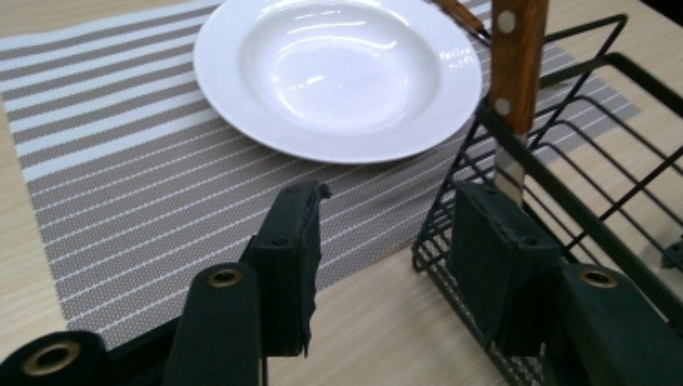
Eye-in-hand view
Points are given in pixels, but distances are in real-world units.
Question: how far the spot at pixel (301, 372) from the spot at pixel (448, 88)
Round it.
Answer: 21cm

Question: Find the depth of the spot at pixel (15, 161). Round it.
Answer: 26cm

Question: Please report the distance between the lens and the spot at pixel (618, 82). Round it.
Answer: 35cm

Question: Find the distance between the spot at pixel (618, 82) and the spot at pixel (352, 233). Round it.
Answer: 30cm

